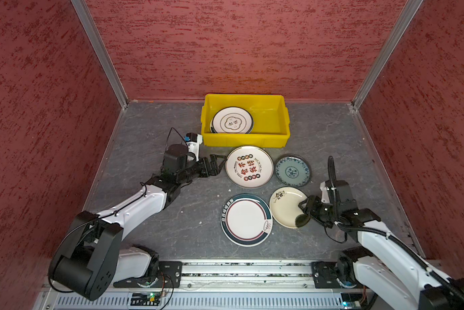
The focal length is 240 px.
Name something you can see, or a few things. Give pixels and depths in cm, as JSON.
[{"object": "white plate red characters", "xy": [247, 166], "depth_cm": 100.4}, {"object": "white plate quatrefoil outline", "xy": [226, 120], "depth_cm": 112.0}, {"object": "aluminium mounting rail", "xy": [197, 294], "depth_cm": 72.3}, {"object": "yellow plastic bin", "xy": [271, 128], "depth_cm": 113.8}]
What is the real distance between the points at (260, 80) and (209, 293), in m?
0.87
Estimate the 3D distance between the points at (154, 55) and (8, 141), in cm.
61.5
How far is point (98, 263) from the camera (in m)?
0.42
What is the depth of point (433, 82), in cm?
82.0
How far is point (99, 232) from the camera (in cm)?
46.7
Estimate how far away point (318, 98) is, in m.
1.28
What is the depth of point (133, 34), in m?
1.00
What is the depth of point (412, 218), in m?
0.91
